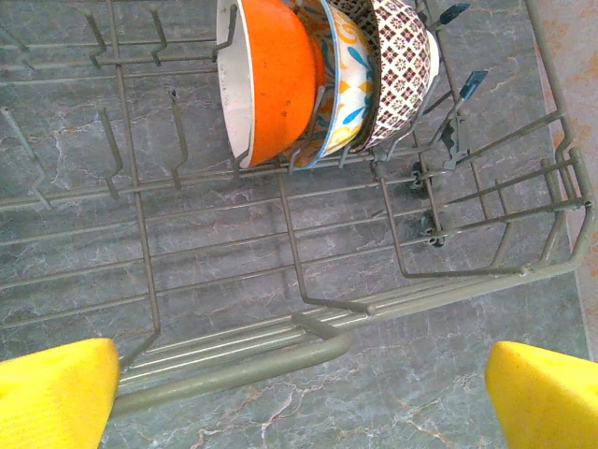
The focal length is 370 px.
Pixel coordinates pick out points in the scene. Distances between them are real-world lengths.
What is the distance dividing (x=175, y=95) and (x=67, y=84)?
8.7cm

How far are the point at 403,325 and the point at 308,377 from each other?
0.321 ft

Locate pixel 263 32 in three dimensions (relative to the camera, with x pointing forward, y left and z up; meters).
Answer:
(0.197, 0.022, 0.102)

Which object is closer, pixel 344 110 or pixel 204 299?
pixel 344 110

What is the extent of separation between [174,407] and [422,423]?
8.33 inches

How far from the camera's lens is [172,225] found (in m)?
0.303

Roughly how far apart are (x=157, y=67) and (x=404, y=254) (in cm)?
28.3

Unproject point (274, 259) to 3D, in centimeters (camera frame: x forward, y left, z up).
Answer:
(31.7, 2.5, -3.3)

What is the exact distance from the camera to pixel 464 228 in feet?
1.046

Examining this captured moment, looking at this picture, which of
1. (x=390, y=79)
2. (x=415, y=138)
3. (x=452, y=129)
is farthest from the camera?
(x=415, y=138)

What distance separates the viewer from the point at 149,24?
13.04 inches

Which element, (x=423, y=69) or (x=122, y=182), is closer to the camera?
(x=423, y=69)

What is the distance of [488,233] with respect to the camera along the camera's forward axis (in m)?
0.371

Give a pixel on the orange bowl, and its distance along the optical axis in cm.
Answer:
(276, 79), 20.4 cm

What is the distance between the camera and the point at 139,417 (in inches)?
10.68

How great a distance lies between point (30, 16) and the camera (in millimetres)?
308

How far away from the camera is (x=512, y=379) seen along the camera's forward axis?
84 millimetres

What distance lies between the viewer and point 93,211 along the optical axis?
11.45 inches
